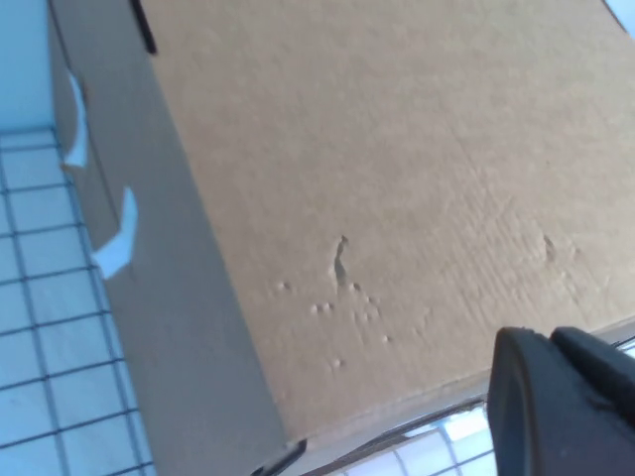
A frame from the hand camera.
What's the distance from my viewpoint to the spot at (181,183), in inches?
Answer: Depth: 8.3 inches.
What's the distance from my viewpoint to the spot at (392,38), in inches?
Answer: Depth: 10.1 inches.
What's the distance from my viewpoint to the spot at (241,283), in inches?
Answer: Depth: 7.3 inches.
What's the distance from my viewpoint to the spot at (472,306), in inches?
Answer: Depth: 8.1 inches.
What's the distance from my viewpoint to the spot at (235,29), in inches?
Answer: Depth: 9.2 inches.
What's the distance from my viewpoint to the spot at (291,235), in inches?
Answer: Depth: 7.8 inches.
